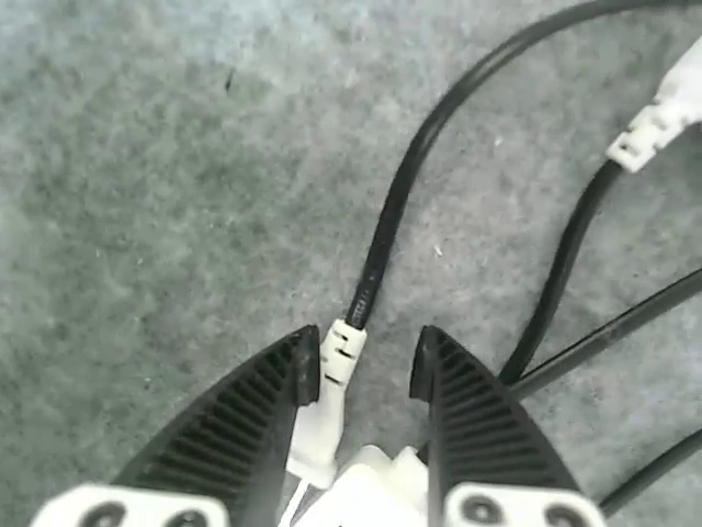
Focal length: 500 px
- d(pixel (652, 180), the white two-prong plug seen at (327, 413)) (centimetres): 10.5
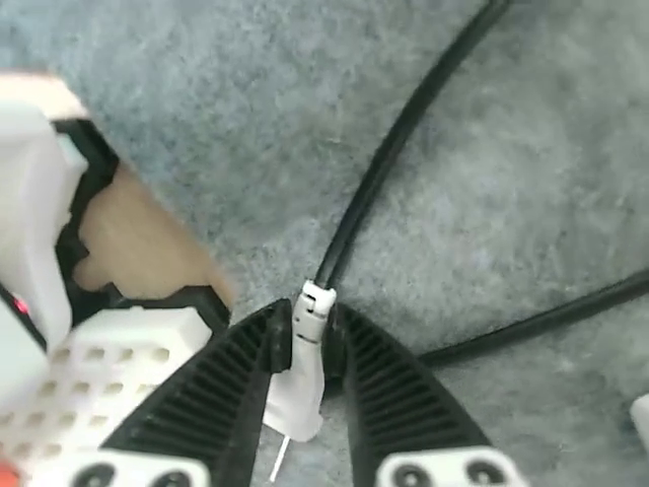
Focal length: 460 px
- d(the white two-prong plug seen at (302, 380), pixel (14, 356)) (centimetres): 6.7
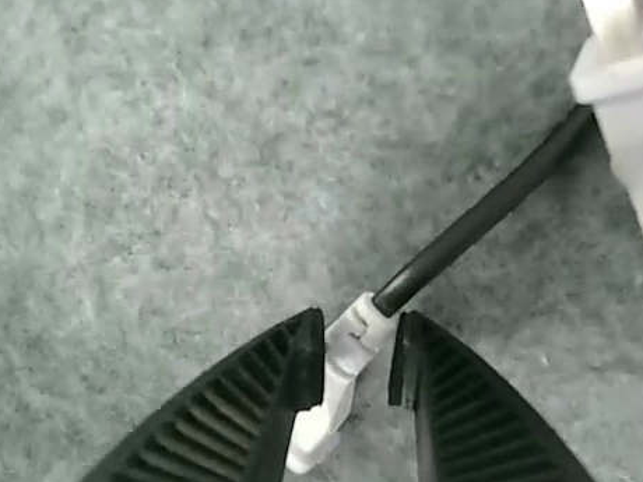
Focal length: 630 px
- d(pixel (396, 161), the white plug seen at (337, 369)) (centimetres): 4.6
